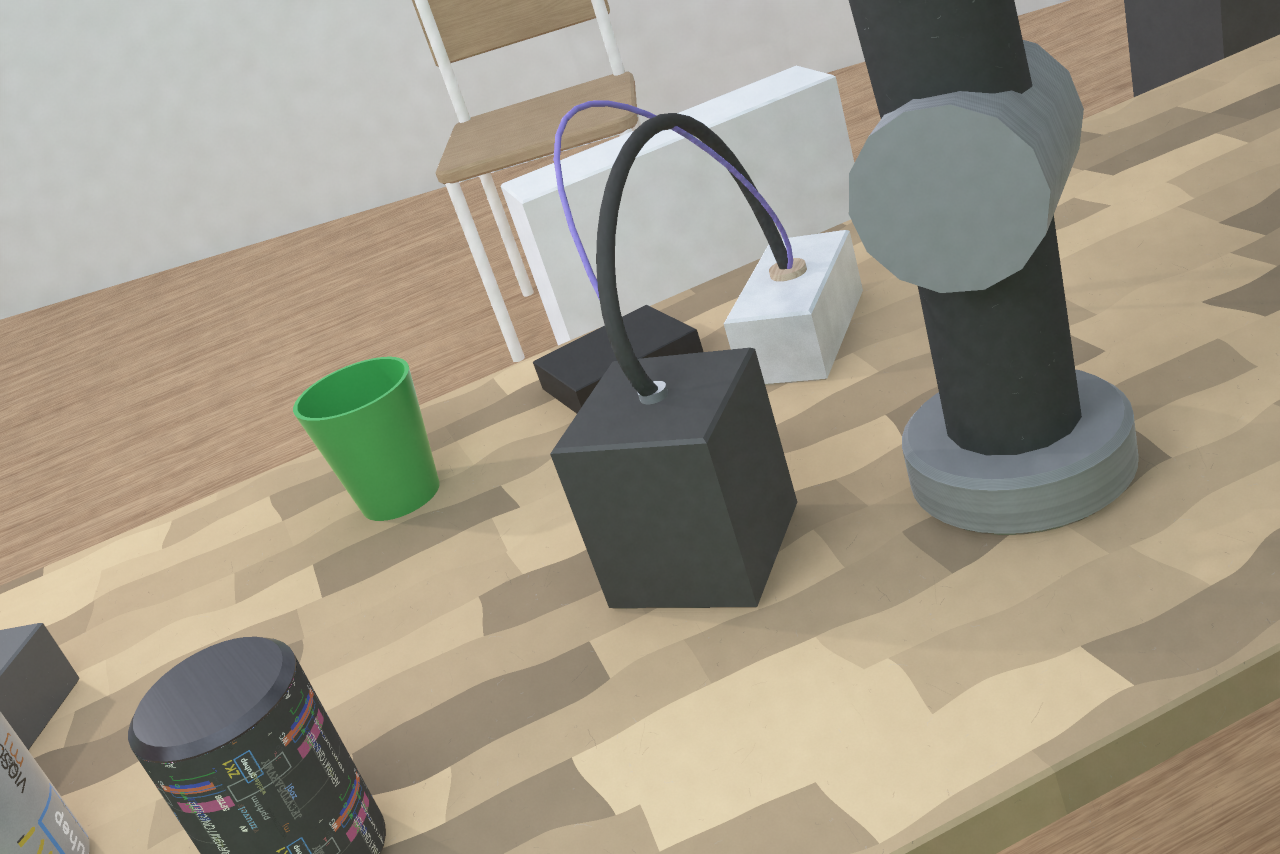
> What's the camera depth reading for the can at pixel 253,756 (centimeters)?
About 50.4cm.
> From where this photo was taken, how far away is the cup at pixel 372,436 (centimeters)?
About 80.0cm.
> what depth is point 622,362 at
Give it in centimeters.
Roughly 62.5cm.
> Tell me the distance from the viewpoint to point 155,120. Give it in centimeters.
Its depth is about 411.0cm.
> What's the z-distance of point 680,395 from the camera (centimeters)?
Looks like 64.0cm.
